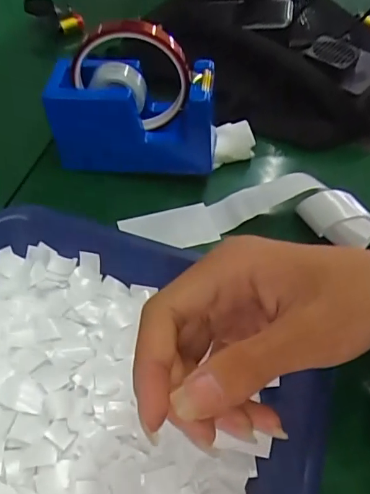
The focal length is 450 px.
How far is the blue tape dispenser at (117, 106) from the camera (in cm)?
35.5
